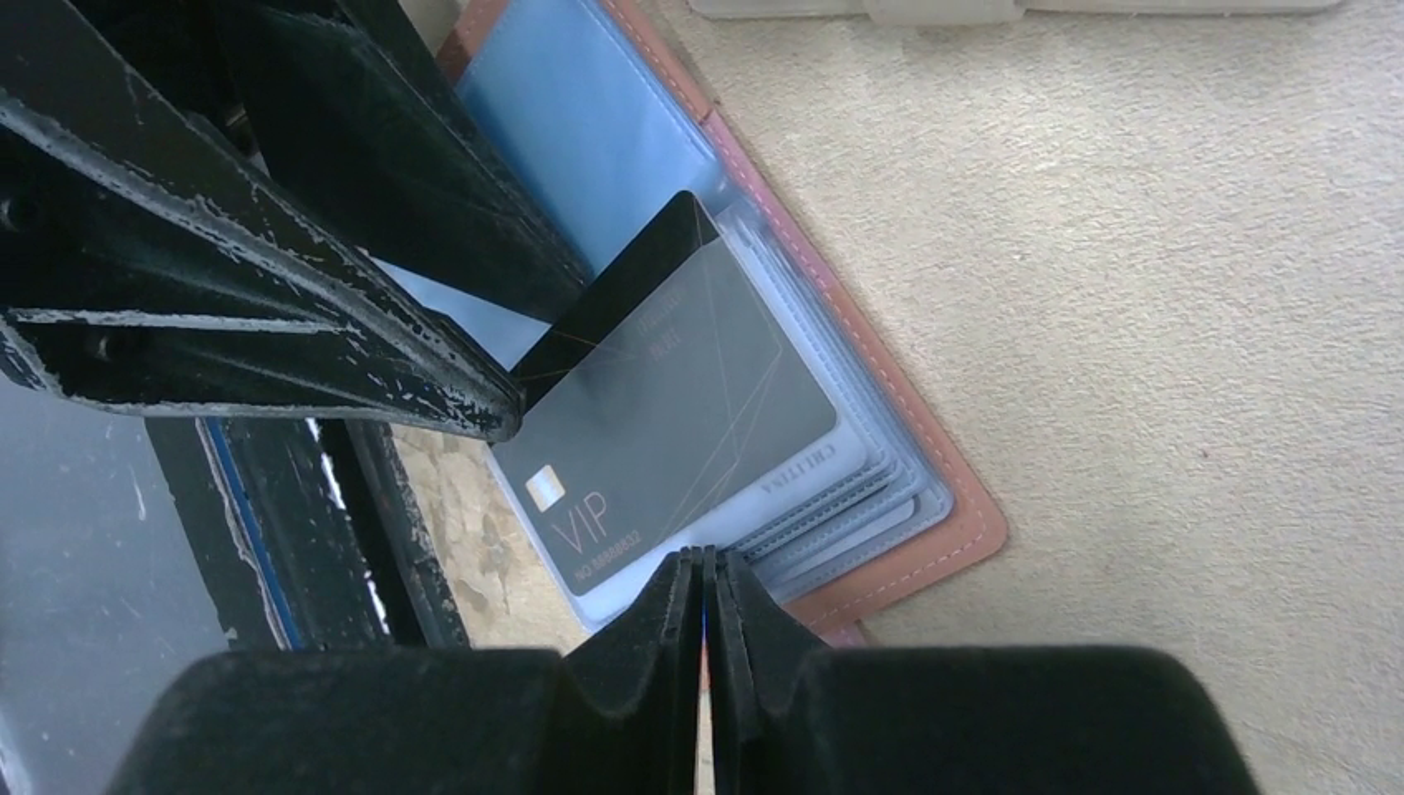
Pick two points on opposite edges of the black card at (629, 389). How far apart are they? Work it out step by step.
Physical size ~ 5.1 cm
Opposite edges: (578, 313), (709, 509)
Size in the image = sqrt((709 - 578)**2 + (509 - 313)**2) = 236 px
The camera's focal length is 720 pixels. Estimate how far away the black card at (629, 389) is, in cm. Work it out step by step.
Depth = focal length * physical size / size in the image = 720 * 5.1 / 236 = 15.6 cm
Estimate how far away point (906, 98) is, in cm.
12.7
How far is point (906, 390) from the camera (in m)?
0.138
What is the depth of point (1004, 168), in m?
0.121
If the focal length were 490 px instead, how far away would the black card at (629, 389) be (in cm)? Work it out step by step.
Depth = focal length * physical size / size in the image = 490 * 5.1 / 236 = 10.6 cm
